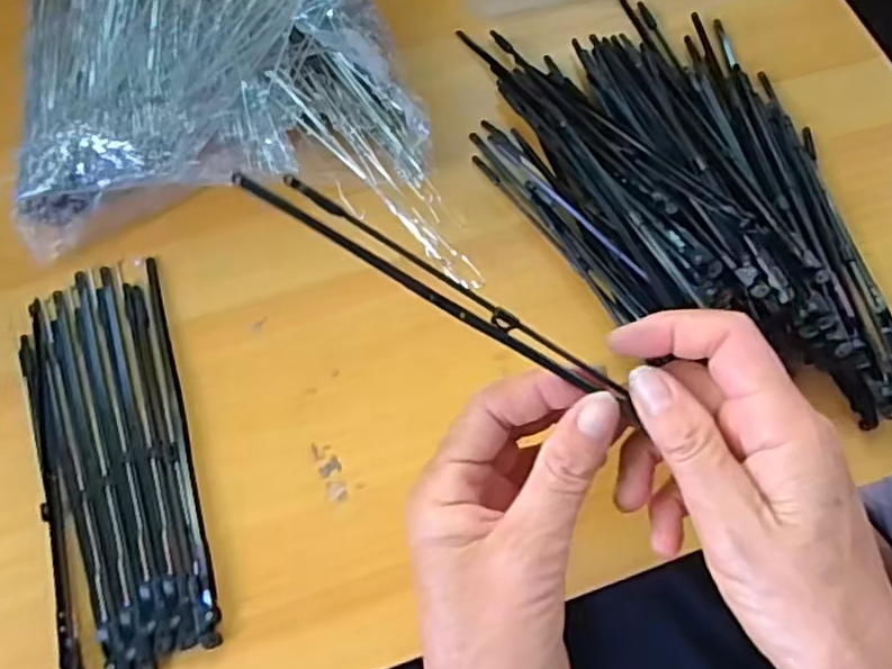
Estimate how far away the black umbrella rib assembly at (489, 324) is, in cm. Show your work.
Endpoints: (240, 173), (635, 415)
Real size ≈ 16.4 cm
Size in pixels = √((635 - 240)² + (415 - 173)²) = 463 px
Focal length ≈ 690 px
Distance from the camera = focal length × real size / size in pixels = 690 × 16.4 / 463 = 24.4 cm
